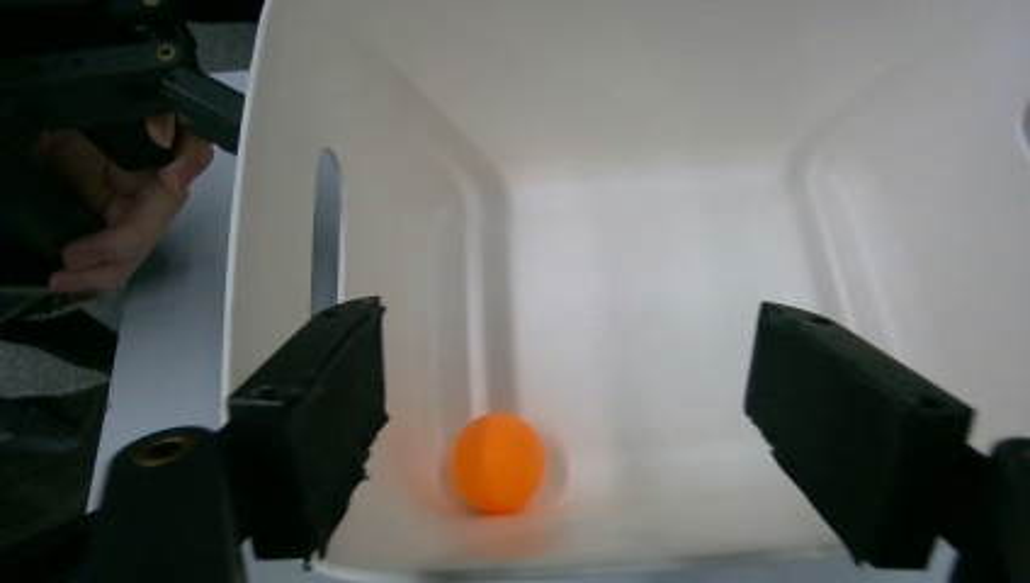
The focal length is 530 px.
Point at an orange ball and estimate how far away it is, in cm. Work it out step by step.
Pixel: (499, 462)
Opposite edges: (445, 463), (547, 463)
Span in the image = 547 − 445 = 102 px
Physical span ≈ 4.5 cm
Distance from the camera = focal length × physical span / span in the image = 530 × 4.5 / 102 = 23.4 cm
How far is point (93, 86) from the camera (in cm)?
15.9
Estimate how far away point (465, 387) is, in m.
0.258
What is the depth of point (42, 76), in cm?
15.5
